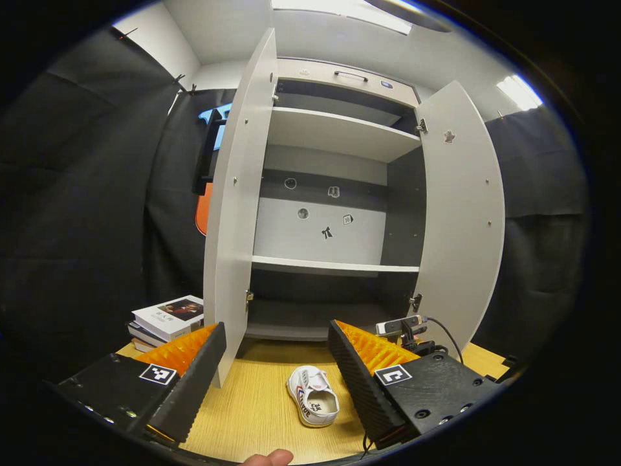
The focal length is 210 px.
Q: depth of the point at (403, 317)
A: 516 mm
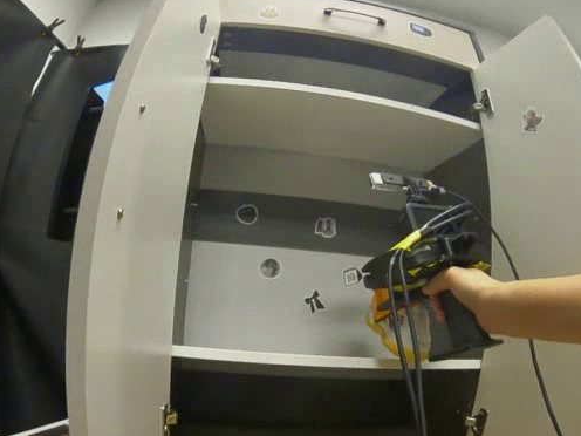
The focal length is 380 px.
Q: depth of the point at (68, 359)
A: 175 mm
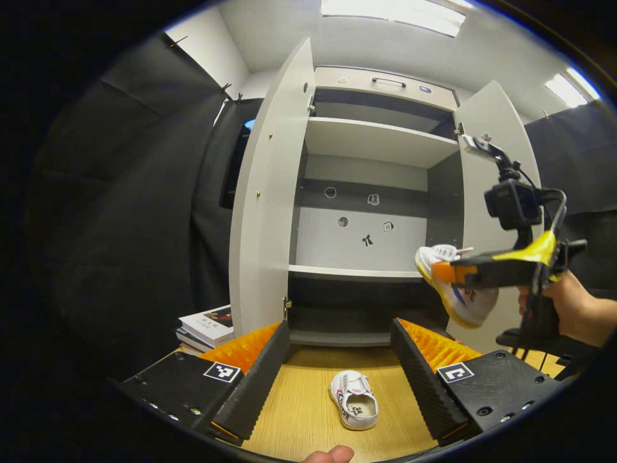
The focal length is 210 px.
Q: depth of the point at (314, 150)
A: 690 mm
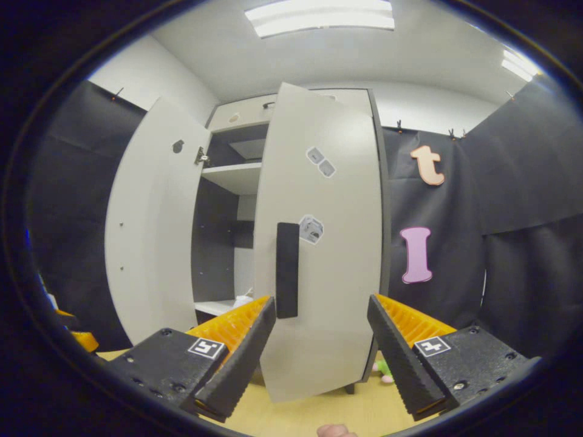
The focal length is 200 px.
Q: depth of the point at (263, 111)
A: 526 mm
